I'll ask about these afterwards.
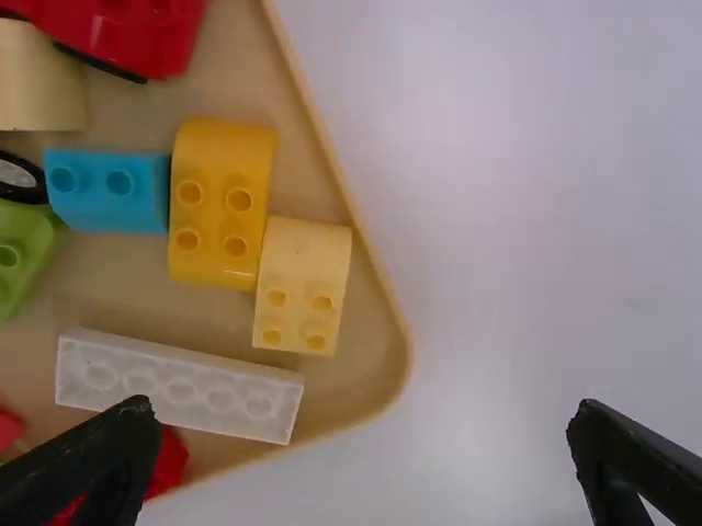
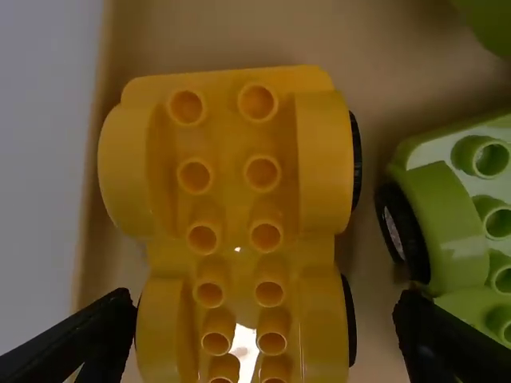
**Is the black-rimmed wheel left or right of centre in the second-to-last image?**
Left

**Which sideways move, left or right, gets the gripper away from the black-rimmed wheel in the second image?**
Left

